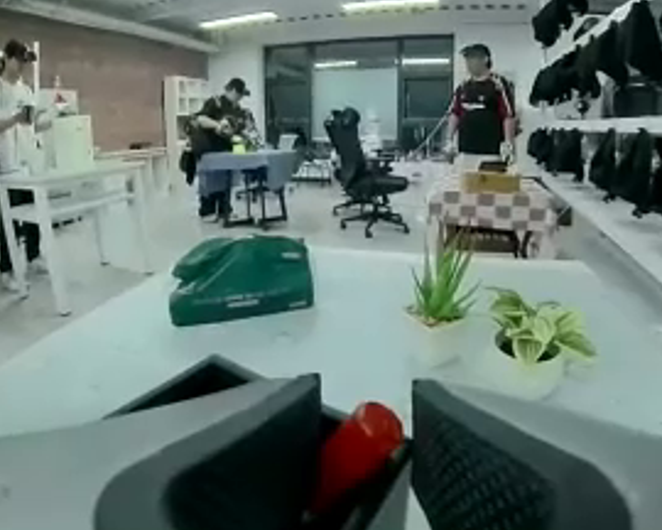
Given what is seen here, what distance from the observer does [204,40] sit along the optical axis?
4.706 metres

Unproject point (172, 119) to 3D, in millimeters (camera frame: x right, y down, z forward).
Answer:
(-2495, -2185, 5276)

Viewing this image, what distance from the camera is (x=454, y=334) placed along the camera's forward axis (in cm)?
30.9

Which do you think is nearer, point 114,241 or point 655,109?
point 655,109

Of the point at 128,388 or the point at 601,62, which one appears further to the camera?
the point at 601,62

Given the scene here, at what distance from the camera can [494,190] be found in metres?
1.675

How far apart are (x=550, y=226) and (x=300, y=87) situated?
3875mm

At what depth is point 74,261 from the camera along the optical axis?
2740 millimetres

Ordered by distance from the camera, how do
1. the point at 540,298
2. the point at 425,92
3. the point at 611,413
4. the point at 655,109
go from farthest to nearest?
the point at 425,92, the point at 655,109, the point at 540,298, the point at 611,413

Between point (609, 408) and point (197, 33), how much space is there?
6045 millimetres

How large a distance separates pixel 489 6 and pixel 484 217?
144.90 inches

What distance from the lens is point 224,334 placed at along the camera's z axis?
0.383m

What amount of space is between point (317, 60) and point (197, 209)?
2429 mm

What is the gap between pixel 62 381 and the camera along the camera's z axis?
30.8 centimetres

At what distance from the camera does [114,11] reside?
403.1 centimetres

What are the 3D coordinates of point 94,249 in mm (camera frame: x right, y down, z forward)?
(-2078, -85, 3024)

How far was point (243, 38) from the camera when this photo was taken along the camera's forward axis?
4.481 m

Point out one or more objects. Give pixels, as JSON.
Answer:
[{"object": "red cap", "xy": [359, 447]}]
